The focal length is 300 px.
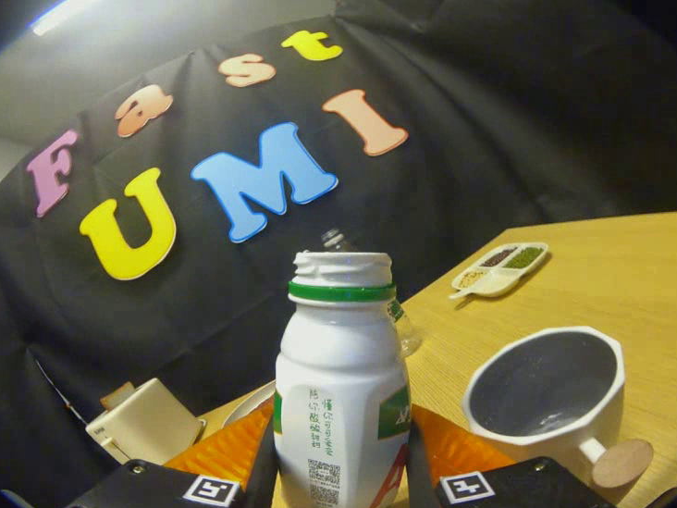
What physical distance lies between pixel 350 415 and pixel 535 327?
266mm

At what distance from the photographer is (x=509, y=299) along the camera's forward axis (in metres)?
0.354

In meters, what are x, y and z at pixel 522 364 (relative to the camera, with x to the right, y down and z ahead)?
(0.108, 0.071, 0.143)

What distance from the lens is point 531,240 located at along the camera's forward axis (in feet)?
1.737

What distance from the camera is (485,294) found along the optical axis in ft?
1.301

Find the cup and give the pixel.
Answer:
[545, 394]

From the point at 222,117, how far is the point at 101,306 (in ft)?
2.442

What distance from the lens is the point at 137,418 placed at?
1.021ft

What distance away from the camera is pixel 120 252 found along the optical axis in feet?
2.302

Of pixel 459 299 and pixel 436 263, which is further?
pixel 436 263

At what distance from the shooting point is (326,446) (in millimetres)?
82

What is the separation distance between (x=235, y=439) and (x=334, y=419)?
0.044 meters

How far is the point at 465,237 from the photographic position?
84.5 cm

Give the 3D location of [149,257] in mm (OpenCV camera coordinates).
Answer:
(-514, -3, 713)

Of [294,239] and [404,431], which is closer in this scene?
[404,431]

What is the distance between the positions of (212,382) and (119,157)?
85.5 cm

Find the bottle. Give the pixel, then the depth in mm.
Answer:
[341,403], 82 mm

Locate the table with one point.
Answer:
(669,311)

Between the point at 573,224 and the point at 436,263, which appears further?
the point at 436,263

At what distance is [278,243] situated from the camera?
769mm
